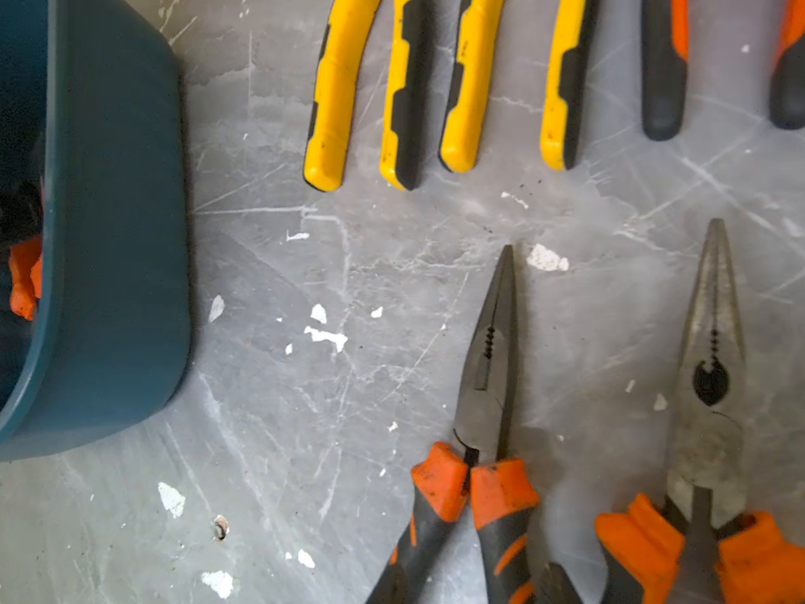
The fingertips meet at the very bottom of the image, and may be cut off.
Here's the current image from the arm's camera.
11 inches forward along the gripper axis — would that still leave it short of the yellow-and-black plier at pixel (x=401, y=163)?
no

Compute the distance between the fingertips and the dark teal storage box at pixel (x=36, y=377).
6.6 inches

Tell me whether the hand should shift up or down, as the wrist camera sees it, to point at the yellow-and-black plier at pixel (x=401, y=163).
up

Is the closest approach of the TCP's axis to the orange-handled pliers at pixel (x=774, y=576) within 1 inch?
no

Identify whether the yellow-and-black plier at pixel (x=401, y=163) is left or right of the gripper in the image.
left

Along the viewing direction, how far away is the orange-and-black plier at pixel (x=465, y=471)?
5.5 inches

